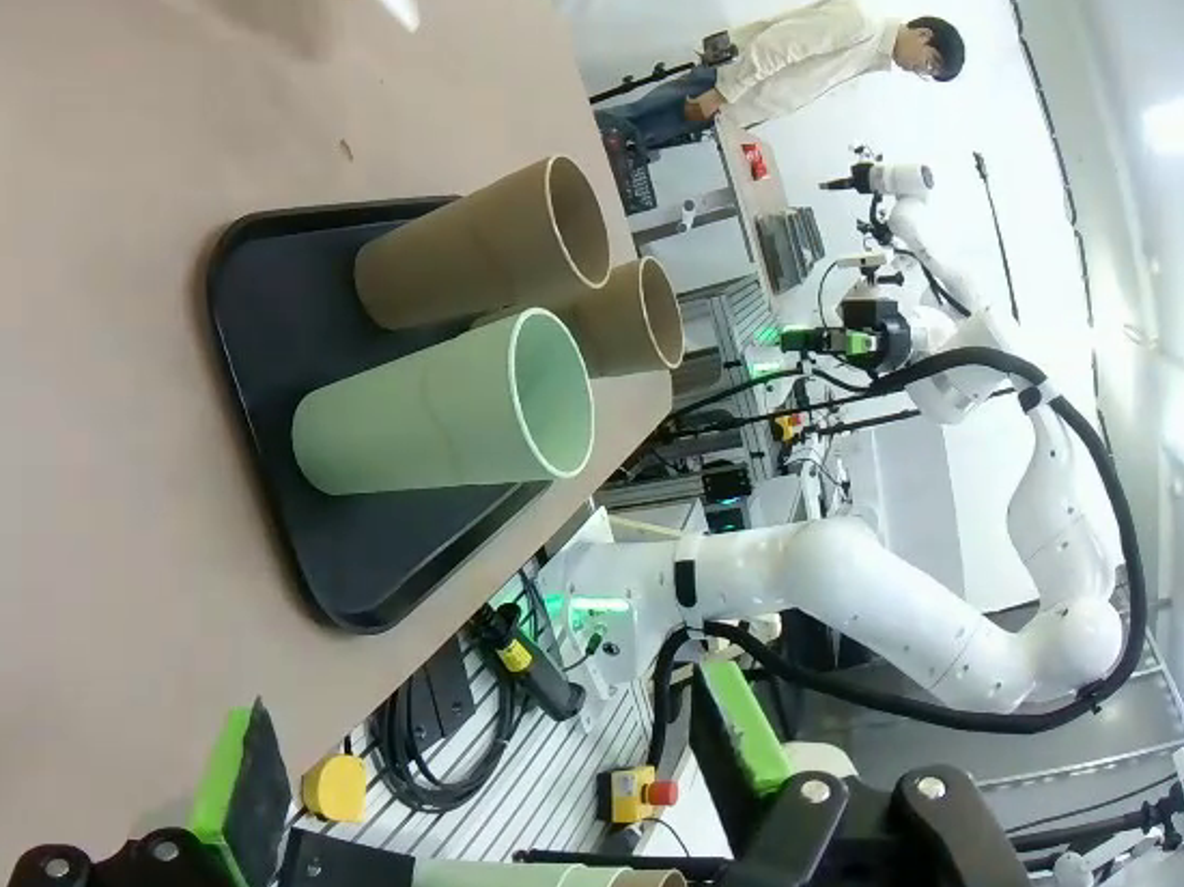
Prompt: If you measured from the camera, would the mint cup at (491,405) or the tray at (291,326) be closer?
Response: The nearer one is the mint cup.

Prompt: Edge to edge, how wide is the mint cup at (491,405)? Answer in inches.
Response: 2.8in

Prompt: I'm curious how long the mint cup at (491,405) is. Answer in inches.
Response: Looks like 6.6in.

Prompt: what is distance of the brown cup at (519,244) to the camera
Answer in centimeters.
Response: The camera is 44.5cm from the brown cup at (519,244).

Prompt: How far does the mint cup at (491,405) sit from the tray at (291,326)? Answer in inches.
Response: Looks like 6.5in.

